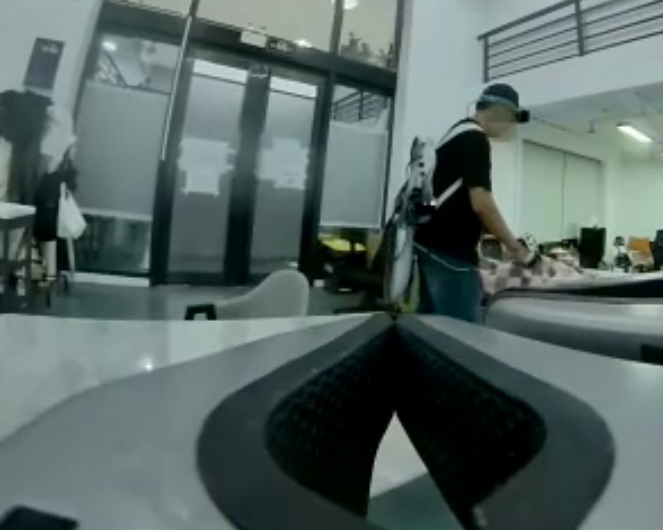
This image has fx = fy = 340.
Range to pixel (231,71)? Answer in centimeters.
It's 303.7 cm away.
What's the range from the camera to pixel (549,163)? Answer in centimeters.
I'd estimate 472.6 cm.
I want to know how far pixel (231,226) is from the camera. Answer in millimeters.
Around 3470 mm.
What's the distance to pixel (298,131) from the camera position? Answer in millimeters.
The depth is 3475 mm.
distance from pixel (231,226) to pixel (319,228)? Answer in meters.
roughly 0.934 m
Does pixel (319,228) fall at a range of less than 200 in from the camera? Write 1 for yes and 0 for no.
1
